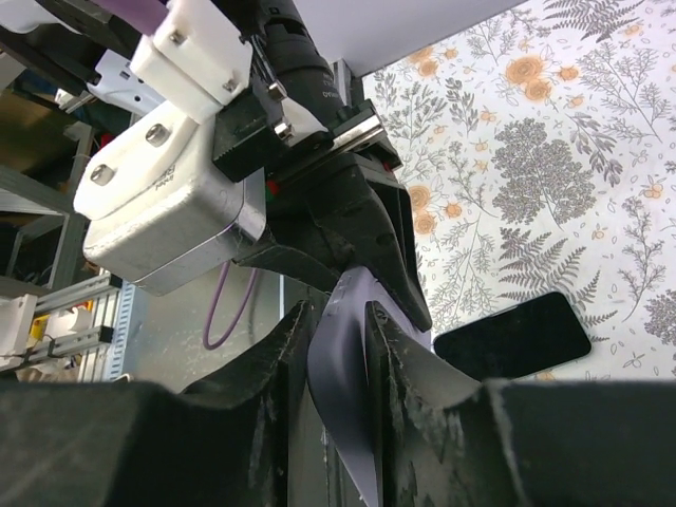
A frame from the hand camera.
<question>How far away does the spot at (605,112) sit from the point where this was shot?</question>
<answer>It's about 470 mm away.</answer>
<question>How far away does the spot at (357,31) sit from the point where this was shot?</question>
<answer>It's about 676 mm away.</answer>
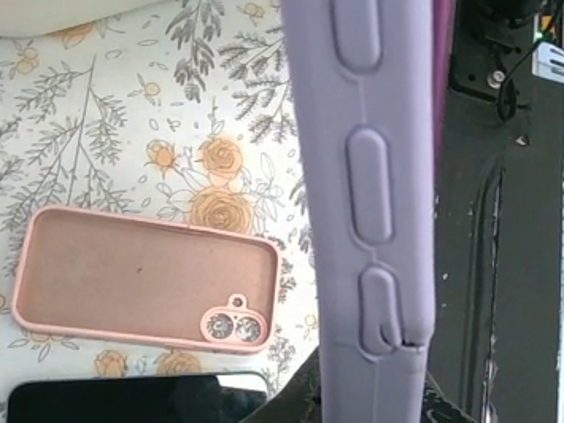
<question>How far away does the spot at (474,193) sit from the point where this was shot?</question>
<answer>It's about 465 mm away.</answer>
<question>How far away does the spot at (296,396) sit from the point where this was shot?</question>
<answer>It's about 106 mm away.</answer>
